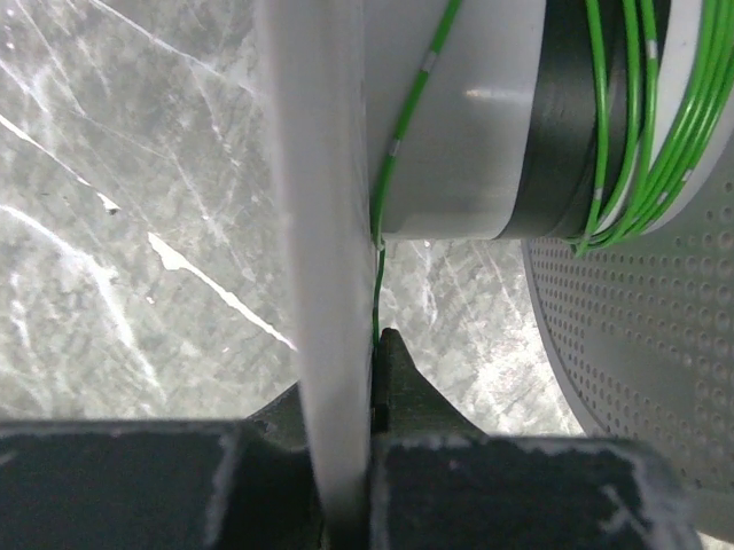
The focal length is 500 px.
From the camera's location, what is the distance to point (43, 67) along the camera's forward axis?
22.7 centimetres

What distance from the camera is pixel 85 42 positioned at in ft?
0.727

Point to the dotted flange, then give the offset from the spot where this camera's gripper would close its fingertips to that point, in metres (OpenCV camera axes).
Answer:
(715, 345), offset (0.064, -0.005, -0.059)

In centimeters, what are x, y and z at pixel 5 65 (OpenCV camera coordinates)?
(-16.0, -9.3, 22.9)

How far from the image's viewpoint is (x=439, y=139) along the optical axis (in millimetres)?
92

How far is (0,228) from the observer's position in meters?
0.253

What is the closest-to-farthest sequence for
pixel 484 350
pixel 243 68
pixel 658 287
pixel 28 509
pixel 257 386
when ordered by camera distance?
1. pixel 28 509
2. pixel 658 287
3. pixel 243 68
4. pixel 484 350
5. pixel 257 386

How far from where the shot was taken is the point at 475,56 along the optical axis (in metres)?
0.087

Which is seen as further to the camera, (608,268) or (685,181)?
(608,268)

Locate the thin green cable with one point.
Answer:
[646, 127]

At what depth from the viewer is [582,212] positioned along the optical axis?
0.336 ft

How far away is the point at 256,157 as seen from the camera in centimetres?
22.7

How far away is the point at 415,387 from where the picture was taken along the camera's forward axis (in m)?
0.096

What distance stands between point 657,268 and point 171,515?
108 millimetres

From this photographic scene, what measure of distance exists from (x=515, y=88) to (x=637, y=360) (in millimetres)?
71

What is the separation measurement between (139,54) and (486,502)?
24.4cm

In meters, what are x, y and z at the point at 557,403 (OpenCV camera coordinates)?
(0.097, 0.065, 0.245)

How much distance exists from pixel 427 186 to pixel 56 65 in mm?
210

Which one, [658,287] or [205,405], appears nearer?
[658,287]
